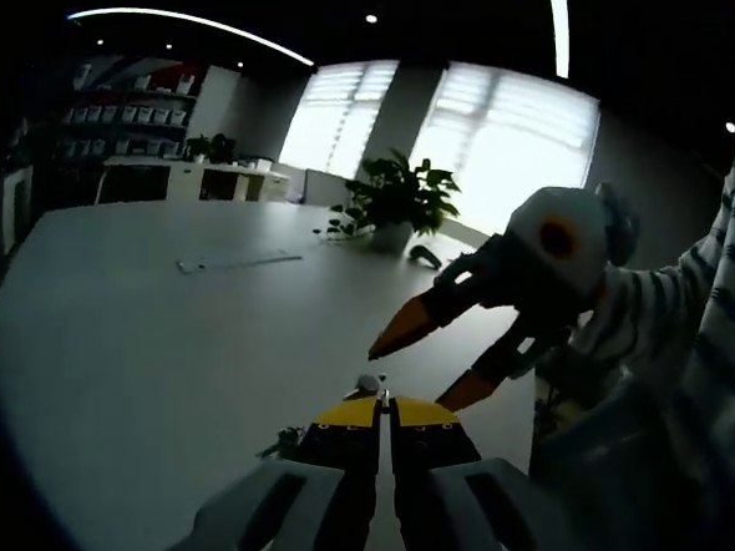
Checking: how far is the spot at pixel (237, 372) from the spot at pixel (427, 226)? Give it in cm. Leave out the unit.
Answer: 79
How much extra distance from the camera does the spot at pixel (427, 226) have compared with the spot at pixel (358, 363)? Give it in cm. Leave out the unit.
Answer: 57
The spot at pixel (253, 121) and the spot at pixel (228, 185): which is further from the camera?
Answer: spot at pixel (253, 121)
What is the distance between the spot at pixel (358, 363) and the spot at pixel (503, 220), measured point to point? Give it in cm. Leave out the unit.
Answer: 235
Q: distance between the spot at pixel (228, 185) and the spot at pixel (253, 121)? Give it in cm. Leave out the unit.
Answer: 219
Verify: the spot at pixel (237, 372) has smaller depth from the camera than the spot at pixel (482, 217). (Y/N)
Answer: Y
the spot at pixel (503, 220) further than 100 centimeters from cam
(Y/N)
Answer: Y
